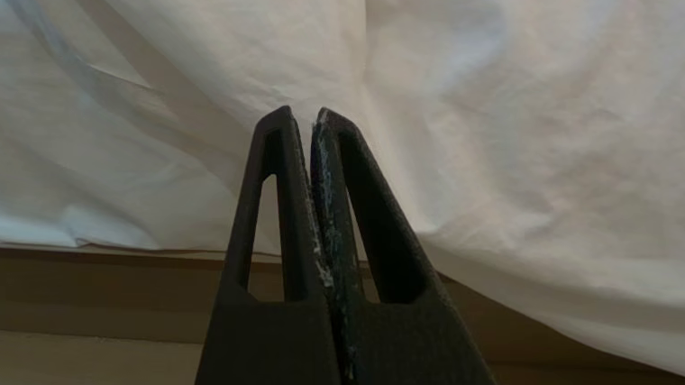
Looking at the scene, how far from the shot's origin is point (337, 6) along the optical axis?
0.334 m

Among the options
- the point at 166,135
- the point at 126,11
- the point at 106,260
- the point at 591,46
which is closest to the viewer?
the point at 126,11

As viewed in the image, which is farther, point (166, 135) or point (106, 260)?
point (106, 260)

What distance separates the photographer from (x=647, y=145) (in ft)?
1.233

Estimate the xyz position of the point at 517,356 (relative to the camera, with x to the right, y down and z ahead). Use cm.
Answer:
(21.7, 20.4, 77.9)

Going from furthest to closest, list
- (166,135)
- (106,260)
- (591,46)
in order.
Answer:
(106,260), (166,135), (591,46)

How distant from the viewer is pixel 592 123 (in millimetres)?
364

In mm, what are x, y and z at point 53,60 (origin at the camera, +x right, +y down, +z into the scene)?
(-221, -100, 415)

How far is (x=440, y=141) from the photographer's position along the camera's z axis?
353mm

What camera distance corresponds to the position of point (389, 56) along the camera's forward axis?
36.8 centimetres

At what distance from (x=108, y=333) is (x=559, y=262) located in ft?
2.050

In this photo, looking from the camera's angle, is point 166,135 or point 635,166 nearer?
point 635,166

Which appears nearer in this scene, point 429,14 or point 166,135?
point 429,14

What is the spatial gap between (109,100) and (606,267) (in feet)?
1.199

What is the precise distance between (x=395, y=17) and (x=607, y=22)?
0.409 ft

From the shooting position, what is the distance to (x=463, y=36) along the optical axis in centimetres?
35.3

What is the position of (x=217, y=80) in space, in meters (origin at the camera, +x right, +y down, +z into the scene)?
(-0.071, -0.064, 0.321)

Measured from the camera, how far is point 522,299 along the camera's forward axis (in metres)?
0.421

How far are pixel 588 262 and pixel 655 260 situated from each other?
1.90 inches

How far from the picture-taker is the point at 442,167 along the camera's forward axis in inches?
13.90

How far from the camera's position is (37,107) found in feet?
1.443

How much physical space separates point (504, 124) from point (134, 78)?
0.243 metres

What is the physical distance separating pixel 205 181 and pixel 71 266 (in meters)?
0.276
